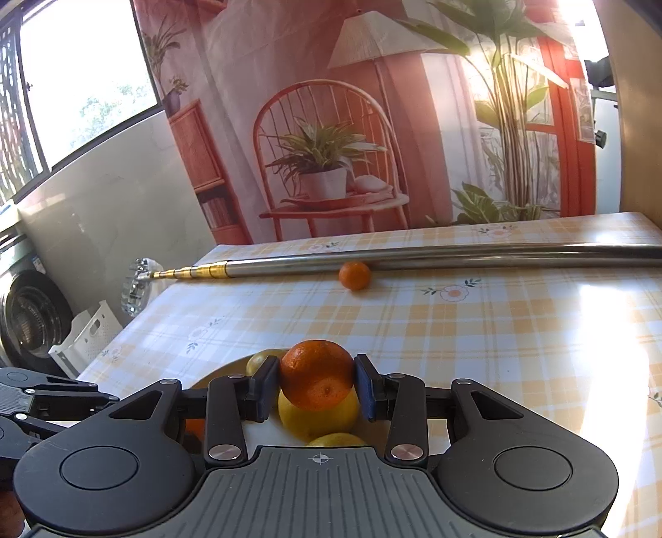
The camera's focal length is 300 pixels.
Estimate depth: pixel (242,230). 104.6cm
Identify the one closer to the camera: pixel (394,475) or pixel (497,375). Pixel (394,475)
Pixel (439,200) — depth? 71.4cm
